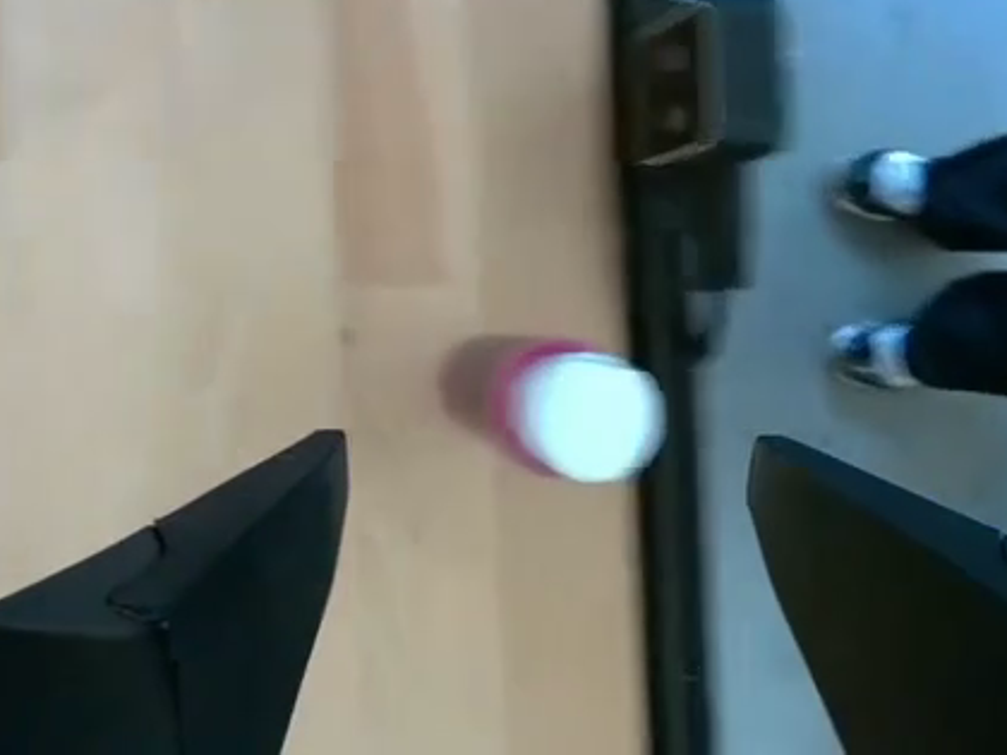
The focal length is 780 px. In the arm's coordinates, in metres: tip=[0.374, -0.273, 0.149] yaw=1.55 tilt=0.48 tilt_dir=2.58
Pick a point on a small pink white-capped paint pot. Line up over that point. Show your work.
Small pink white-capped paint pot: at (545, 394)
Where the gripper would land: (391, 417)
Error right in the picture ≈ 0.019 m
Error up in the picture ≈ 0.009 m
Picture right, in the arm's axes = (cos(yaw), sin(yaw)) = (cos(1.55), sin(1.55)) = (0.021, 1.000)
Picture up, in the arm's axes = (-sin(yaw), cos(yaw)) = (-1.000, 0.021)
Move = error right · picture right + error up · picture up = 0.019 · (0.021, 1.000) + 0.009 · (-1.000, 0.021) = (-0.009, 0.019) m
Target = tip + move = (0.374, -0.273) + (-0.009, 0.019) = (0.365, -0.254) m
Length of the move = √((-0.009)² + 0.019²) = 0.021 m
Lined up before the move (within 0.02 m)? 0.021 ≥ 0.02, so no
